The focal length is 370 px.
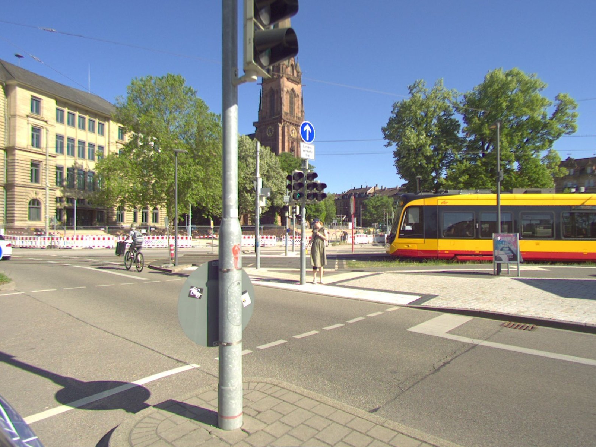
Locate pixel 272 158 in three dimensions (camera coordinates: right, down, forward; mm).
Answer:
(-4169, -10064, 59457)

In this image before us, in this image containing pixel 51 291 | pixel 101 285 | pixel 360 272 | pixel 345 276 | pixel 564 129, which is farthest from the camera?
pixel 564 129

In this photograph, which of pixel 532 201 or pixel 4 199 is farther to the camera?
pixel 4 199

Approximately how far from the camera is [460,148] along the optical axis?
5073 centimetres

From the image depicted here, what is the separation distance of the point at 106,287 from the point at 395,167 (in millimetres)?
41554

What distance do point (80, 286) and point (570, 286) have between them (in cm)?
1267

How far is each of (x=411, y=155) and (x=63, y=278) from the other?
4033 cm

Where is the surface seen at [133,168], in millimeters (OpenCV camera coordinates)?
(-19482, -6331, 43906)

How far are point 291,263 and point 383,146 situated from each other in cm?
3632

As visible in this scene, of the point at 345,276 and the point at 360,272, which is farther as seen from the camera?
the point at 360,272

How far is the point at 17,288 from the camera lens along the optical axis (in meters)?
9.33

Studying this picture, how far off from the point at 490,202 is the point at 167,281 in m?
14.7

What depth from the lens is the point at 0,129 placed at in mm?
45486

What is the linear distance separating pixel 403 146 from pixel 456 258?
30.0m

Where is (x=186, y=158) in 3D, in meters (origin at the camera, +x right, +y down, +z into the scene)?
(-13.12, -7.38, 43.64)

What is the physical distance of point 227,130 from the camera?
2.44 meters

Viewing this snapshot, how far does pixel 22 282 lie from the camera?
1025 cm

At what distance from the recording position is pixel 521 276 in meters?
10.9

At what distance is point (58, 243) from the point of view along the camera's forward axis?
107ft

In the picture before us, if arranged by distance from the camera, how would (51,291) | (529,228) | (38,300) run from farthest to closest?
(529,228) → (51,291) → (38,300)

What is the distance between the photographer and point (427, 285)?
985 centimetres

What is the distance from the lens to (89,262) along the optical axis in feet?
61.2

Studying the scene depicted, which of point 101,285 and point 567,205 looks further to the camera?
point 567,205
